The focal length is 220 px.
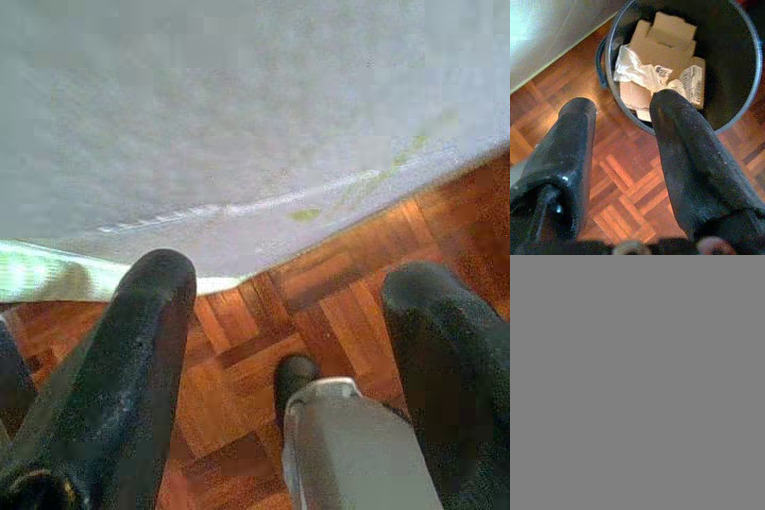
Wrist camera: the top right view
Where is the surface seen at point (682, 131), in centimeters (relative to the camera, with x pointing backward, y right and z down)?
(-6.9, 1.4, 0.1)

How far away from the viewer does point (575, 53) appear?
620mm

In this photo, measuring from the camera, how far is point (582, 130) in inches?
2.65

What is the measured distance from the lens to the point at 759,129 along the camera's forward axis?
2.553 feet

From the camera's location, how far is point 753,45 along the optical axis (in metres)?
0.411

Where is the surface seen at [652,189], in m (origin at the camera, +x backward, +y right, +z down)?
(-0.688, 0.048, 0.197)

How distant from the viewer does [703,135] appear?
0.066 meters

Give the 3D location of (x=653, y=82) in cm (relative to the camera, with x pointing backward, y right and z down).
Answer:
(-52.1, 3.8, -11.0)

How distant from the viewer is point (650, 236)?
69.9cm

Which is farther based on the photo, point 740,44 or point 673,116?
point 740,44

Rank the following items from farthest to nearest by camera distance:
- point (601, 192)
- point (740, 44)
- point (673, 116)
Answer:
point (601, 192), point (740, 44), point (673, 116)

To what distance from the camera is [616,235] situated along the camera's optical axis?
0.675 meters

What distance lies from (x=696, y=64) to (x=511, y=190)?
52.2 cm

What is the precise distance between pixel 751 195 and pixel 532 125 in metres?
0.638

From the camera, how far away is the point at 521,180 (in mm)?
60

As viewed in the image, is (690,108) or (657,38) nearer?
(690,108)

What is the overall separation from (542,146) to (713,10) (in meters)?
0.507

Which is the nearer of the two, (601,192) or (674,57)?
(674,57)

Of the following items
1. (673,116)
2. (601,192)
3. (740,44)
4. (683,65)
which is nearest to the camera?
(673,116)

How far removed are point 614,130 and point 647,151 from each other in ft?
0.400

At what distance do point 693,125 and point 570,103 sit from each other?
48 mm

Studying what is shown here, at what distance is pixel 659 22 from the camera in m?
0.497

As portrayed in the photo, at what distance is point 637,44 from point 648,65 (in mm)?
56
